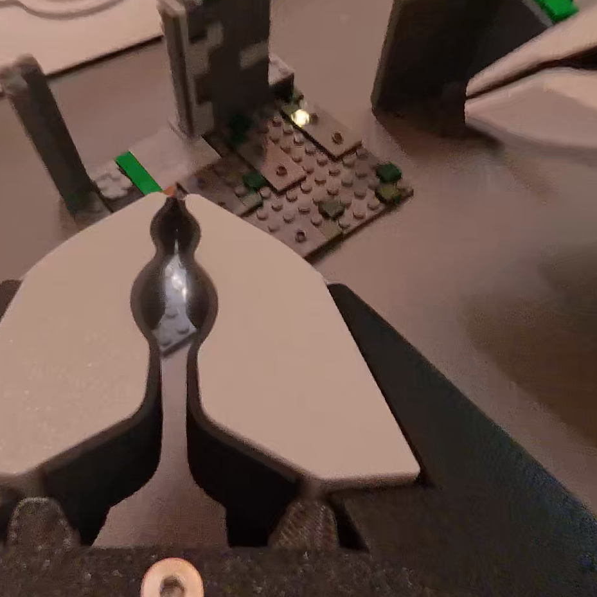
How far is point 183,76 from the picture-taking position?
20.2 cm

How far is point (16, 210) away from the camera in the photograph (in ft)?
0.714

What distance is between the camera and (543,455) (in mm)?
192

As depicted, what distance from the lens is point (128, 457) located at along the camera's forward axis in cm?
7.0

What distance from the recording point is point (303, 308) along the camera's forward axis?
0.093 meters

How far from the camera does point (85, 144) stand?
0.239 metres

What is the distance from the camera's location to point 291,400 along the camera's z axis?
7.7 centimetres

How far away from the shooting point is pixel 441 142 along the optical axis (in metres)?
0.253

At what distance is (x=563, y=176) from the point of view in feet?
0.812
